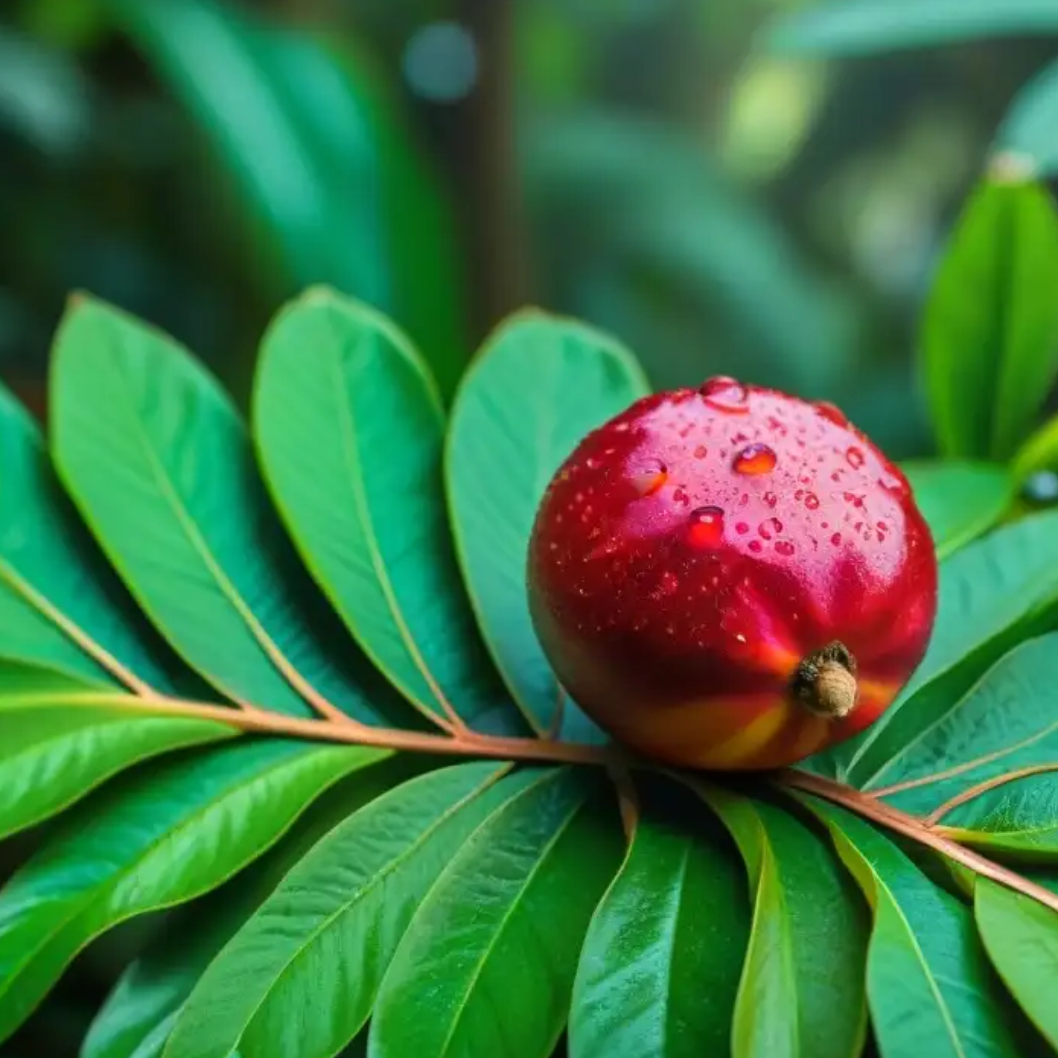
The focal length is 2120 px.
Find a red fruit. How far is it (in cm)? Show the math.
Position in the image: (731, 577)
Endpoints: (532, 538), (930, 615)
Size in the image = sqrt((930 - 532)^2 + (615 - 538)^2) = 405 px
Physical size ≈ 5.9 cm
Distance from the camera = focal length * physical size / size in the image = 2120 * 5.9 / 405 = 30.9 cm
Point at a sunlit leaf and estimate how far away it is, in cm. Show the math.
Position in the image: (370, 493)
Endpoints: (302, 300), (448, 722)
Size in the image = sqrt((448 - 302)^2 + (722 - 300)^2) = 447 px
Physical size ≈ 7.6 cm
Distance from the camera = focal length * physical size / size in the image = 2120 * 7.6 / 447 = 36.0 cm
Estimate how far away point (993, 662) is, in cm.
34.4
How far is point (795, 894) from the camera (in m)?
0.30
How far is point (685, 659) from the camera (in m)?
0.30
